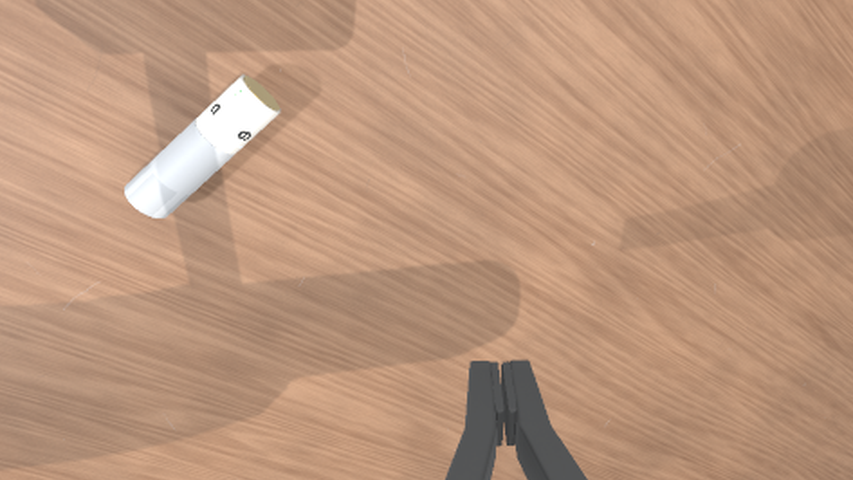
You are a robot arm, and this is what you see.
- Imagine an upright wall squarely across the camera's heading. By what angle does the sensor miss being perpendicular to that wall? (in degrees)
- 29°.
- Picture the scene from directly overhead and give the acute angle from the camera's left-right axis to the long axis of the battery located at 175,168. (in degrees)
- 40°.
